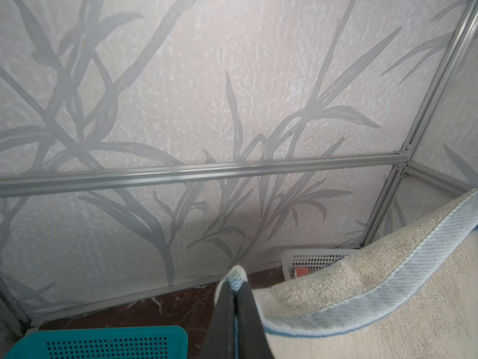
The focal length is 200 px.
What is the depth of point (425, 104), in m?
0.634
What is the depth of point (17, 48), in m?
0.327
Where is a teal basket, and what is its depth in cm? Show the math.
Pixel: (138, 342)
Edges: (17, 342), (187, 342)
Apparent size = 187 - 17 = 170 px
Physical size: about 34.9 cm
Distance from the camera = focal length * physical size / apparent size = 200 * 34.9 / 170 = 41.1 cm
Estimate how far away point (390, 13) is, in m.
0.481
